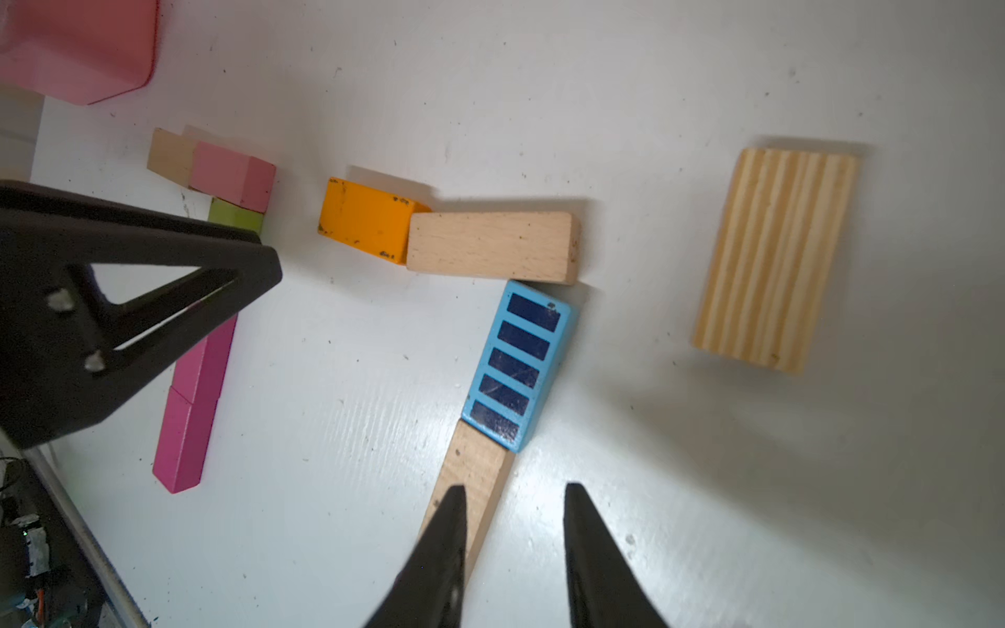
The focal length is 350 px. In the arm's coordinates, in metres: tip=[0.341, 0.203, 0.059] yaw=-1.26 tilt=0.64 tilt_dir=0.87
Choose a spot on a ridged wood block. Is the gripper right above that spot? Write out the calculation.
Ridged wood block: at (774, 260)
Spot straight below the gripper: (559, 448)
Error right in the image ≈ 0.072 m
Error up in the image ≈ 0.066 m
Image right, in the arm's axes = (cos(yaw), sin(yaw)) = (cos(-1.26), sin(-1.26)) = (0.306, -0.952)
Image up, in the arm's axes = (-sin(yaw), cos(yaw)) = (0.952, 0.306)
Move = error right × image right + error up × image up = 0.072 × (0.306, -0.952) + 0.066 × (0.952, 0.306) = (0.085, -0.048) m
New position = tip + move = (0.341, 0.203) + (0.085, -0.048) = (0.426, 0.155) m
Length of the move = √(0.085² + (-0.048)²) = 0.098 m
Lined up (within 0.02 m)? 0.098 ≥ 0.02, so no
